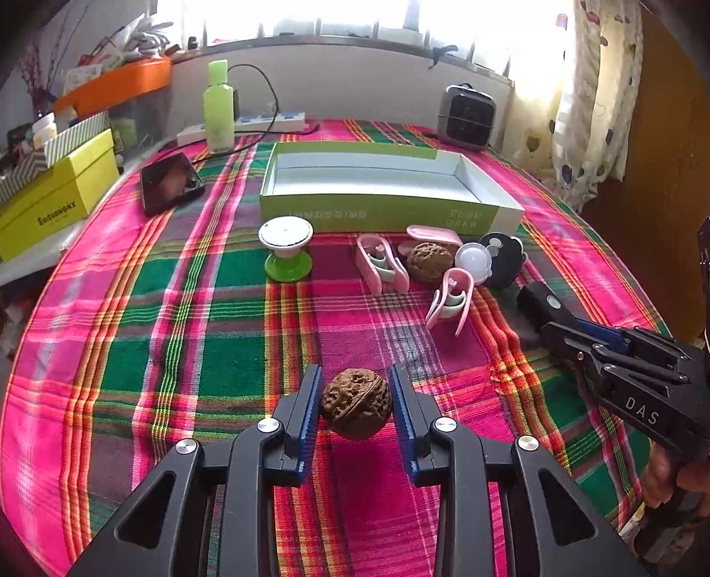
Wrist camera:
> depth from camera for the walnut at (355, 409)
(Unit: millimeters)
about 96 millimetres
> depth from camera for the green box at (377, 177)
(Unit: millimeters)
about 305 millimetres
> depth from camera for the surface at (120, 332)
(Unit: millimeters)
about 135 millimetres
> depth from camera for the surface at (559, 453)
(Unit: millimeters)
about 104 millimetres
